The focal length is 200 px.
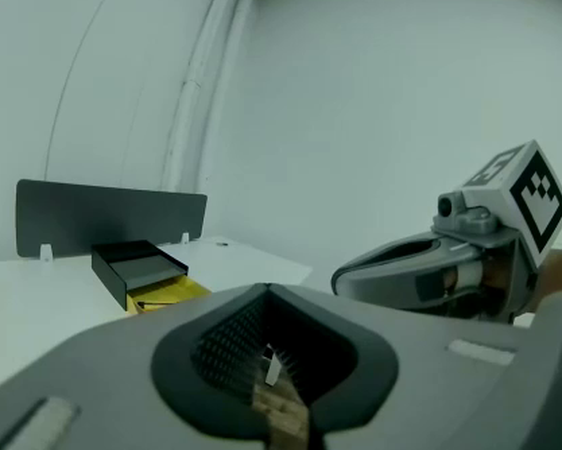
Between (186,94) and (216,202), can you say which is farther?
(216,202)

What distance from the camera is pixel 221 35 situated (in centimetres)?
87.3

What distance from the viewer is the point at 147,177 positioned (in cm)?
79.3

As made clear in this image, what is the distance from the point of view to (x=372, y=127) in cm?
91.7

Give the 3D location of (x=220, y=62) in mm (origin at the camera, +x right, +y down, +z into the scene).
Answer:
(-359, -961, 938)

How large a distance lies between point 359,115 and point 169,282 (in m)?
1.12

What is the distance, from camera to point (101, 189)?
0.53 meters

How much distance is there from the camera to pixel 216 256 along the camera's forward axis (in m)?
0.91

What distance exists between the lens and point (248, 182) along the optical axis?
3.736 ft

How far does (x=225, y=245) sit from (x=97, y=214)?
64.2 cm

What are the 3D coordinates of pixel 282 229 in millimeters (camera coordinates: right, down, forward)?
(8, 27, 1107)

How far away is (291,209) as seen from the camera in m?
1.08

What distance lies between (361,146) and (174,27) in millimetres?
1120

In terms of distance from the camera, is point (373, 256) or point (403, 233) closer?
point (373, 256)

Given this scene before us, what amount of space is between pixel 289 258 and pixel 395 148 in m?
0.79

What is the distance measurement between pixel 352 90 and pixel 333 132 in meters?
0.27

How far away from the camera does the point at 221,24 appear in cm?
83.6

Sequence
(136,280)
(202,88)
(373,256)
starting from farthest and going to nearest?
1. (202,88)
2. (136,280)
3. (373,256)

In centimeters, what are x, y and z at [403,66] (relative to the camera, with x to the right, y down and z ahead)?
(70.0, -82.8, 81.5)

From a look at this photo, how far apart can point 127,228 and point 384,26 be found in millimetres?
1728

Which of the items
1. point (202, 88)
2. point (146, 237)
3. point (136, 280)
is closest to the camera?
point (136, 280)

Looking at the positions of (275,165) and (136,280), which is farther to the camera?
(275,165)

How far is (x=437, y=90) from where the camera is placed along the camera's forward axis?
78.2 centimetres
